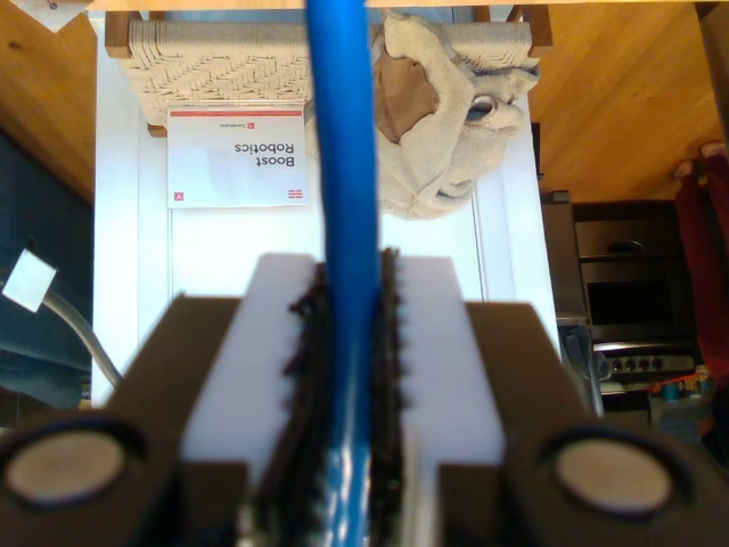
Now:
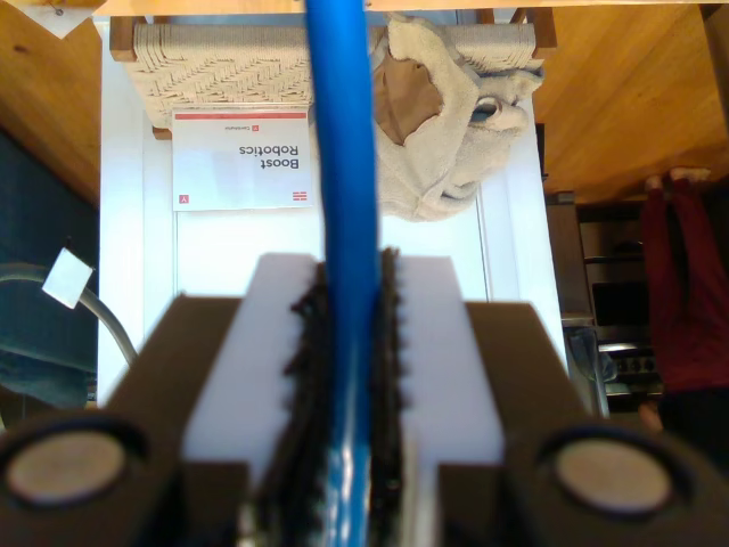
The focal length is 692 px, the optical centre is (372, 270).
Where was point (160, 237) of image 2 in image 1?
[154, 235]
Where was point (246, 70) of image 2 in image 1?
[242, 67]
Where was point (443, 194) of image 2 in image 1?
[439, 192]
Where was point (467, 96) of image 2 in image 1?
[463, 94]
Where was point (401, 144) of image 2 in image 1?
[397, 142]
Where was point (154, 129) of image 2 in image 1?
[149, 126]
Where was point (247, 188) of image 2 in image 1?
[243, 186]
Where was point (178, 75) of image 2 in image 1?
[173, 72]
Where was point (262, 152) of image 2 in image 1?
[258, 149]
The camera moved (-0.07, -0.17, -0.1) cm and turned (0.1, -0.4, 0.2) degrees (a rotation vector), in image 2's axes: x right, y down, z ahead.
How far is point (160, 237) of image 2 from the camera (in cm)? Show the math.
In image 1: (154, 235)
Lens distortion: small
Corrected for the turn = (154, 235) rotated by (-0.1, 0.4, -0.2) degrees = (159, 237)
Shift in x = 159 − 160 = -1 px, too small to triangulate
Depth ≈ 164.5 cm
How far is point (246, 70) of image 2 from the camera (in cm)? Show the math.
In image 1: (242, 67)
Lens distortion: small
Corrected for the turn = (242, 67) rotated by (-0.1, 0.4, -0.2) degrees = (246, 69)
Shift in y = 69 − 70 = -1 px, too small to triangulate
Depth ≈ 139.9 cm
